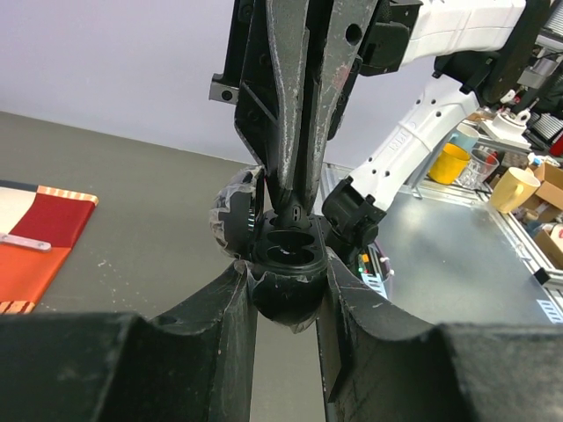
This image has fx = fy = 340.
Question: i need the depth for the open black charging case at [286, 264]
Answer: 10.8 cm

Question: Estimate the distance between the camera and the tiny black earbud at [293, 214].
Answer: 13.5 cm

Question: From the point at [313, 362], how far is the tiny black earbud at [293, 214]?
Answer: 37.7 cm

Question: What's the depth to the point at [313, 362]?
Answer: 45.3 cm

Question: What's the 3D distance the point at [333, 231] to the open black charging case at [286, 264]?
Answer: 44.8 cm

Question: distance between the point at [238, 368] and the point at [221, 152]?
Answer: 76.5 cm

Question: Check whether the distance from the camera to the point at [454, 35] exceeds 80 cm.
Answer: No

